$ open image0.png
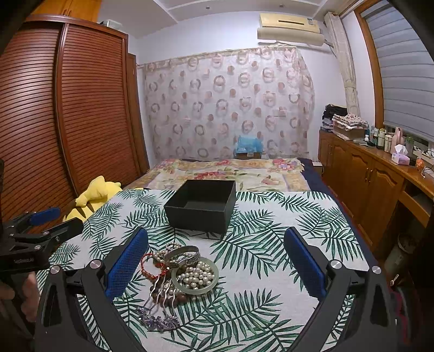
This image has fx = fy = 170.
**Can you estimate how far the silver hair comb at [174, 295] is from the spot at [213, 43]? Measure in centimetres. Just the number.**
249

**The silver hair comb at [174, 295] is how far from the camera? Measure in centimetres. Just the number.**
20

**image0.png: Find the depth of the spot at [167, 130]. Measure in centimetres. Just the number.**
225

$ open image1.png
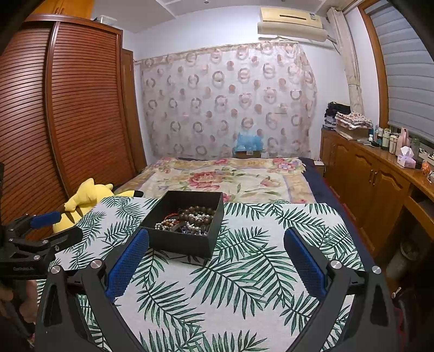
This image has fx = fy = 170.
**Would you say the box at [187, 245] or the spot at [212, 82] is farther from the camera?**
spot at [212, 82]

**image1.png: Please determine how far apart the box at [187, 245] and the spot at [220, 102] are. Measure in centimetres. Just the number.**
200

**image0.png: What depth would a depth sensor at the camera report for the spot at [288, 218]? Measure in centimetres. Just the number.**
34

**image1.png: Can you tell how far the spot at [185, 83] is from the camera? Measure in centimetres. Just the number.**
186

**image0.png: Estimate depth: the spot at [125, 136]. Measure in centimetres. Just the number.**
125

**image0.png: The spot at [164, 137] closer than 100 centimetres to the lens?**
no

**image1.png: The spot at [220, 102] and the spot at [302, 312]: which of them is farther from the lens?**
spot at [220, 102]

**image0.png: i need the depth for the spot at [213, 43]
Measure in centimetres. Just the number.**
165

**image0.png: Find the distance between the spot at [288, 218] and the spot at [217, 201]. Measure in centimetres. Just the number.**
18

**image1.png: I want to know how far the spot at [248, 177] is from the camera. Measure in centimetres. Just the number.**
119

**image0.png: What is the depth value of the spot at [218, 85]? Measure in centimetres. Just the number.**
190

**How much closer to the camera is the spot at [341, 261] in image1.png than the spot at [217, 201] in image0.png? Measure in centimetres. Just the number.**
23

